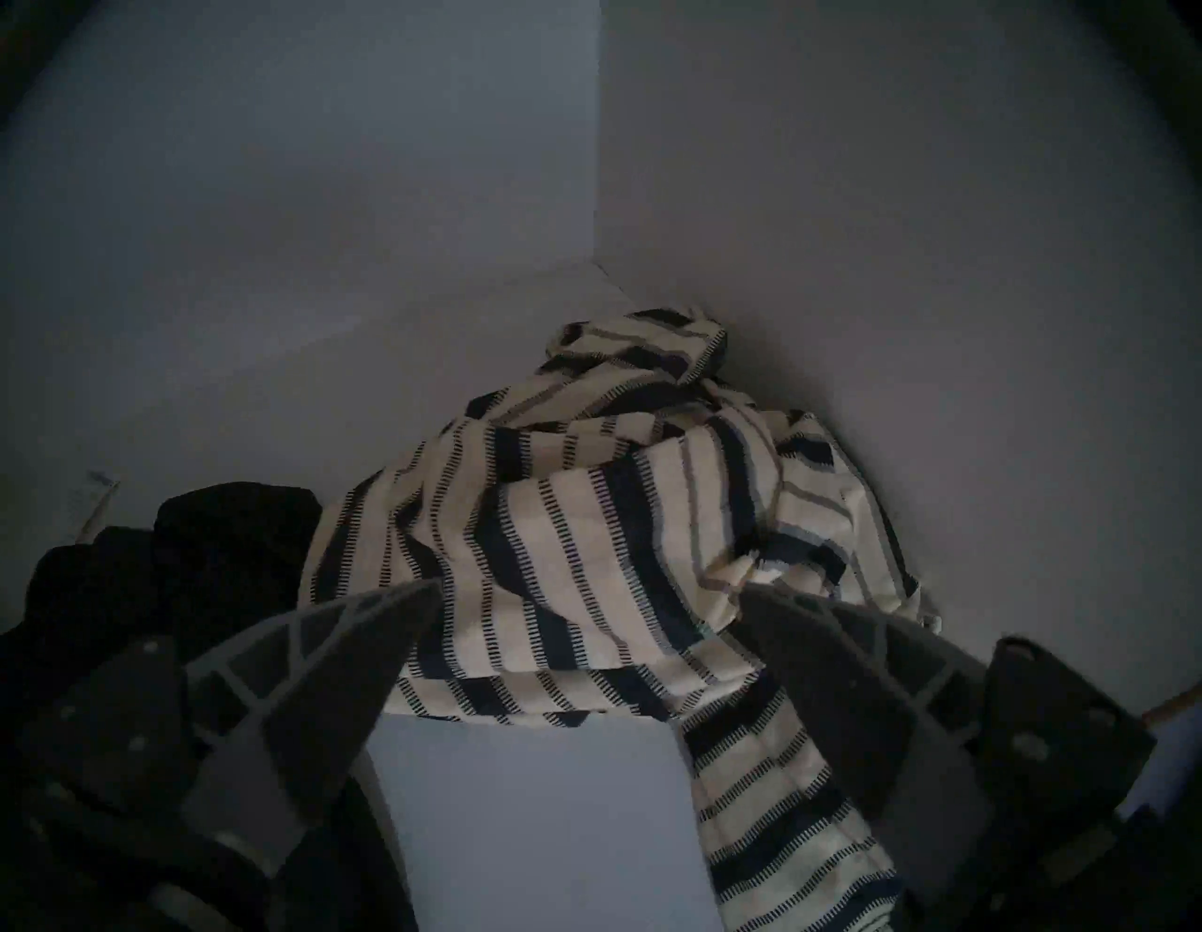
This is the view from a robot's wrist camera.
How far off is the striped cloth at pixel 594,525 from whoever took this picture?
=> About 6.7 inches.
